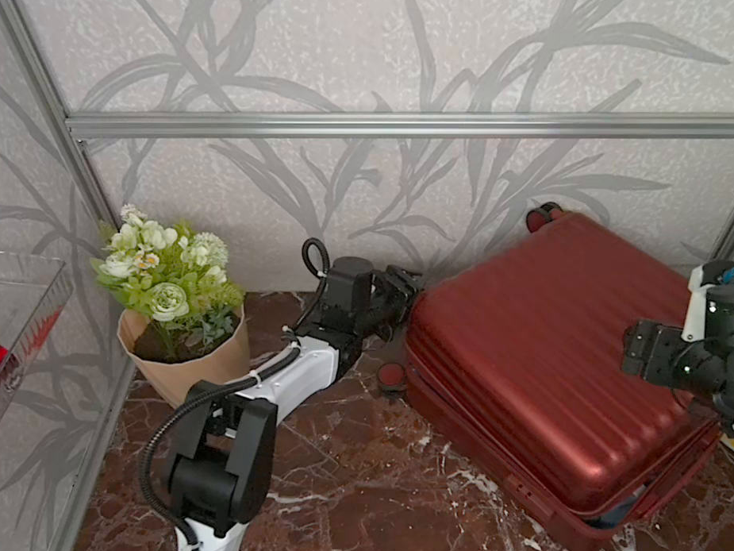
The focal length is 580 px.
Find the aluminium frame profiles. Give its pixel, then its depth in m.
(157, 125), 0.957 m
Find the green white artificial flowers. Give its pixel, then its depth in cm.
(178, 277), 86.6 cm
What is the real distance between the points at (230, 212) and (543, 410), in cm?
70.0
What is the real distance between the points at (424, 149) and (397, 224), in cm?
16.5
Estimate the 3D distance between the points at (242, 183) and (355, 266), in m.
0.388
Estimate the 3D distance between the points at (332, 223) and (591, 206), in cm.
50.0
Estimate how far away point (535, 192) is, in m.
1.096
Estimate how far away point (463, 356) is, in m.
0.865
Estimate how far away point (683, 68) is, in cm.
91.7
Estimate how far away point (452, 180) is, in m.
1.062
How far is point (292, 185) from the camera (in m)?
1.075
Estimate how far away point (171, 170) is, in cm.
104.5
